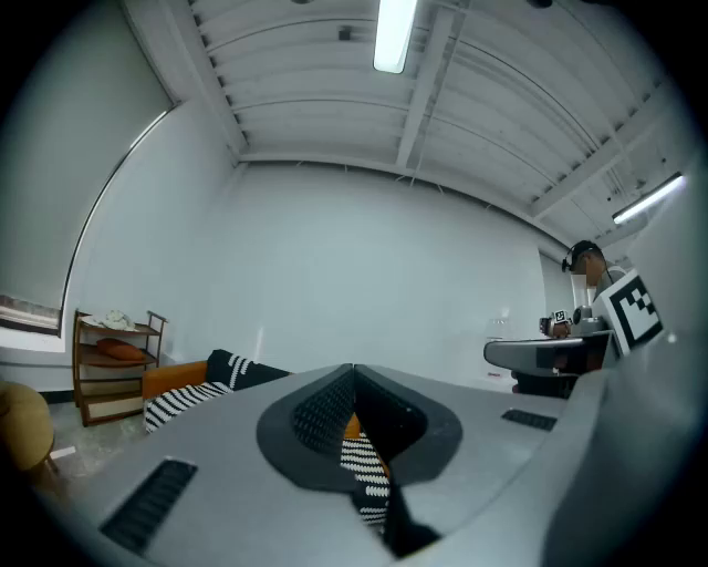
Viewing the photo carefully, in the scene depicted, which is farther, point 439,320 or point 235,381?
point 439,320

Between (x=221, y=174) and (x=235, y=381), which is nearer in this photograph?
(x=235, y=381)

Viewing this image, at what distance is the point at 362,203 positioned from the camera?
170.2 cm

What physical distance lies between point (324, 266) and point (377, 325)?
2.275 ft

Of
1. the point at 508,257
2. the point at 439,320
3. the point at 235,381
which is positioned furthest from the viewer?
the point at 508,257

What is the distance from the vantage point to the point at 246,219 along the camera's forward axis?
5.138 ft

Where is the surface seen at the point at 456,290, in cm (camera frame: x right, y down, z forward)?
(101.5, 7.0, 150.4)

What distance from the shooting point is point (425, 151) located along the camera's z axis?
149.1 centimetres

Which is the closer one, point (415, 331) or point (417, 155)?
point (415, 331)

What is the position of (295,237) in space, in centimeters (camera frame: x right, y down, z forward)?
(-56.0, -44.9, 154.6)

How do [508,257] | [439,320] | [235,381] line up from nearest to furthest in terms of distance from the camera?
[235,381], [439,320], [508,257]

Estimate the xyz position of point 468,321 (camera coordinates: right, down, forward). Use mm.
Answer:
(1119, 371, 1426)

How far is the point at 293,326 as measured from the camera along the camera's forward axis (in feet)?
4.347

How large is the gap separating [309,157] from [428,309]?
2.091 metres

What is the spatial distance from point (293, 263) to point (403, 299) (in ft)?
3.420

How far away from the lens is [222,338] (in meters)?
1.238

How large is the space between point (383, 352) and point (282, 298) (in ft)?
3.175

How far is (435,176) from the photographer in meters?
1.636

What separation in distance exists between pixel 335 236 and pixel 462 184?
5.564 feet

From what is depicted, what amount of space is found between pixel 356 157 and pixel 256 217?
130.3 cm

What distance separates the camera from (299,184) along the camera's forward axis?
5.693 ft

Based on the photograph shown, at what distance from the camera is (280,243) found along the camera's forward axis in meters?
1.518

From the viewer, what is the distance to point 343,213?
1653mm
